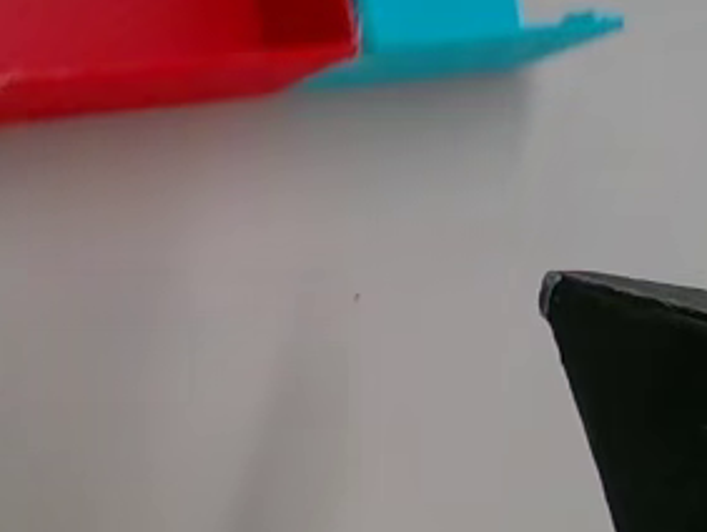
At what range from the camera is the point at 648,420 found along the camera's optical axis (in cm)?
9.2

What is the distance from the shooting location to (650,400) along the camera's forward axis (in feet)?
0.297

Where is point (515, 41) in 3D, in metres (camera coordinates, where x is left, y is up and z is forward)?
(-0.034, 0.048, 0.220)

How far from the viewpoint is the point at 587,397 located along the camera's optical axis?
0.337ft

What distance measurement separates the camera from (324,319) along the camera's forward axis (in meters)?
0.207

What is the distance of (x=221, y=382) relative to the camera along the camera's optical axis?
19.2cm

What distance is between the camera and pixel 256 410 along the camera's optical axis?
19.5cm

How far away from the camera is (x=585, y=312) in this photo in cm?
10.1

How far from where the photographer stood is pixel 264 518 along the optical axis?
193 millimetres

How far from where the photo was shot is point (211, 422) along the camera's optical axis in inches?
7.46
